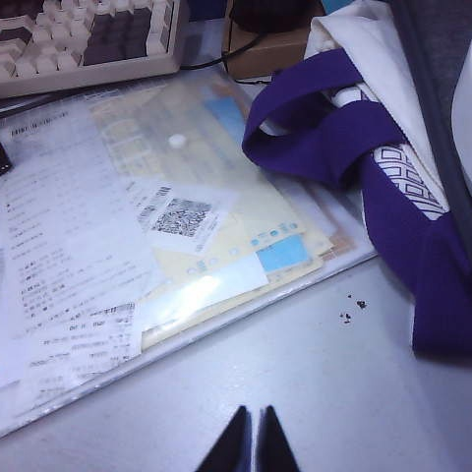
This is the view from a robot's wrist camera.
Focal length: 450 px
Compute the distance from the fingertips to the keyboard near (x=75, y=40).
a. 44.8 cm b. 21.4 cm c. 10.2 cm d. 4.9 cm
Answer: a
Compute the distance from the fingertips to the purple-strapped bag near (x=371, y=166).
a. 36.9 cm b. 17.0 cm c. 80.3 cm
Answer: b
Compute the distance from the fingertips to the plastic document sleeve near (x=124, y=245).
a. 19.3 cm b. 40.8 cm
Answer: a
